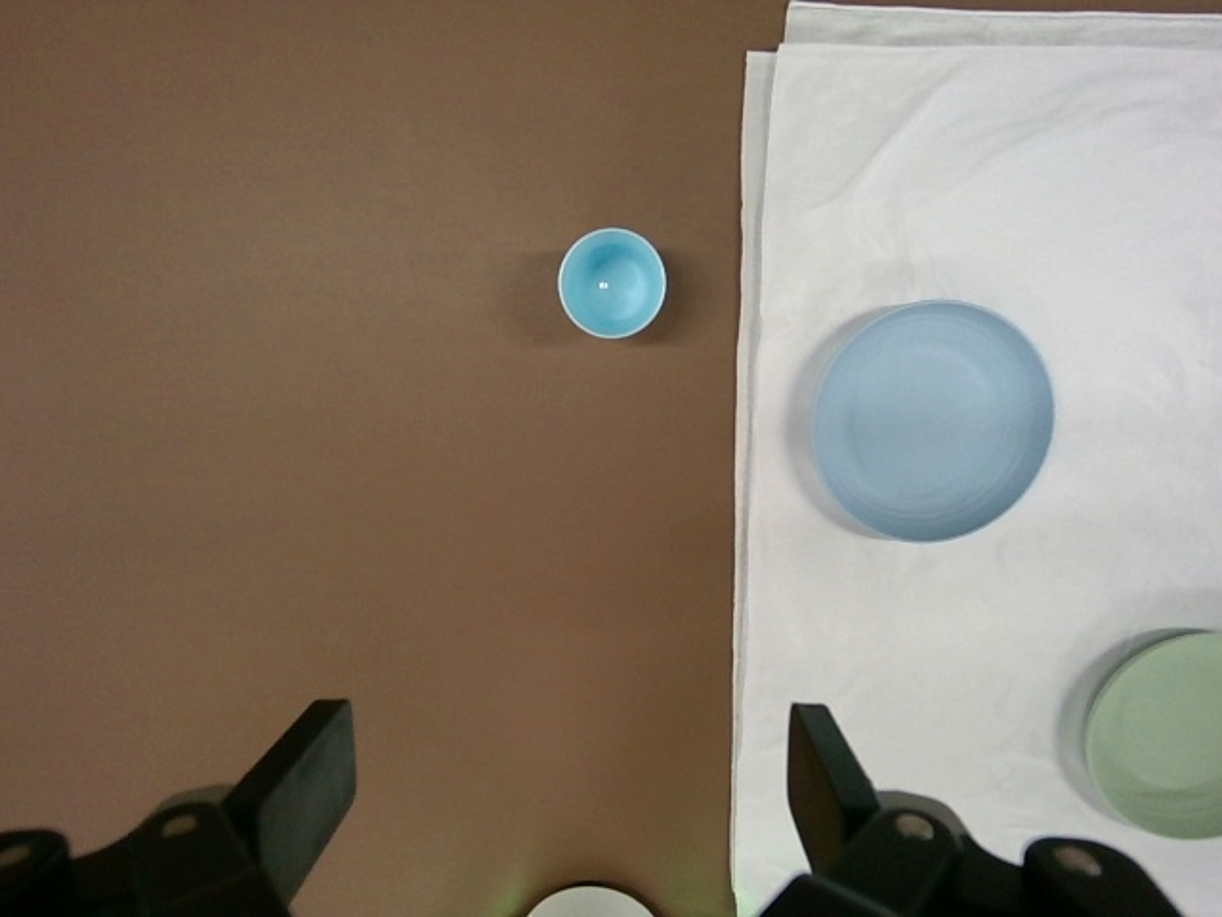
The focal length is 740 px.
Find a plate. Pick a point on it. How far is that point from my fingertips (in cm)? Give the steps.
Where the fingertips would meet: at (570, 746), depth ≈ 16.4 cm
Plate: at (936, 396), depth ≈ 60.9 cm
Forward = object depth − fingertip depth = 60.9 − 16.4 = 44.5 cm
Right of the fingertips ≈ 27.4 cm
Down from the fingertips ≈ -12.0 cm
Total distance = √(forward² + right² + down²) = √(44.5² + 27.4² + (-12.0)²) = 53.6 cm
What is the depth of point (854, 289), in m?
0.601
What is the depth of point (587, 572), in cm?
64.9
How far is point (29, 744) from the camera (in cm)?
68.6
